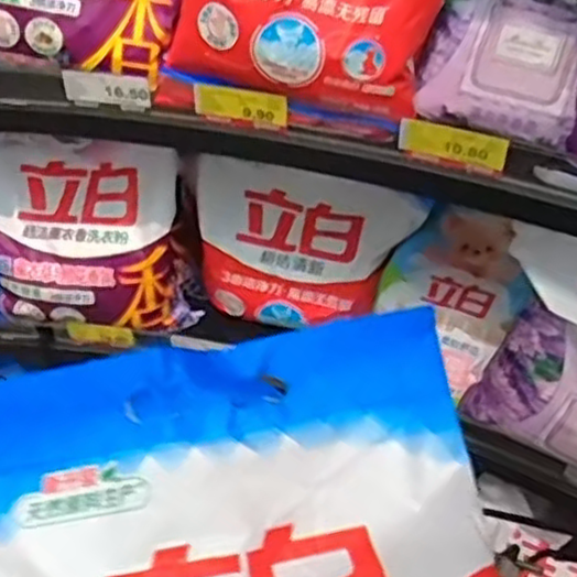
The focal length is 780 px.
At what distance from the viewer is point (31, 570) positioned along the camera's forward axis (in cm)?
42.8

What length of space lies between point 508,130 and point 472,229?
0.901 ft

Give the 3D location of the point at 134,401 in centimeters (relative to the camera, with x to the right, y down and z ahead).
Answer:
(-9.0, 6.6, 45.1)

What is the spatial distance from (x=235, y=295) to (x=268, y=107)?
1.181ft

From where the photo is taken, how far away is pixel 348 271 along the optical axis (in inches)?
39.91

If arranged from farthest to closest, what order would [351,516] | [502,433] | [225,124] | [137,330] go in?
[137,330] > [502,433] > [225,124] > [351,516]

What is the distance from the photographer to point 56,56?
2.545ft

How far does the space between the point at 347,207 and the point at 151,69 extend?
310mm

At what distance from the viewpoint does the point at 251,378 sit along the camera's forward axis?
1.524 ft

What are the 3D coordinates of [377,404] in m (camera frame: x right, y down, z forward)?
(0.054, 0.071, 0.476)

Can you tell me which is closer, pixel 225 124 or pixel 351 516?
pixel 351 516

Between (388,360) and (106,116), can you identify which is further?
(106,116)

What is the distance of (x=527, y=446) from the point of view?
882 millimetres

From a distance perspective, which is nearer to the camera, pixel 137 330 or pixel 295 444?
pixel 295 444

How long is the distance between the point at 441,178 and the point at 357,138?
0.290 feet

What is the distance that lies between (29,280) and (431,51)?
576 millimetres

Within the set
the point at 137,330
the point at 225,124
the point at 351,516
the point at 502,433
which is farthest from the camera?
the point at 137,330

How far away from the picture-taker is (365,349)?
1.601 feet

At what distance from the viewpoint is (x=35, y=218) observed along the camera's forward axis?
101.0 centimetres

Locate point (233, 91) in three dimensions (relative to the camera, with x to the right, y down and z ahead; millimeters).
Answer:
(-54, -191, 756)

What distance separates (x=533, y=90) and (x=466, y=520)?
0.421m

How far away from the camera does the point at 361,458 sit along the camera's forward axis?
0.463 m

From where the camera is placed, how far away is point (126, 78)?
2.557 feet
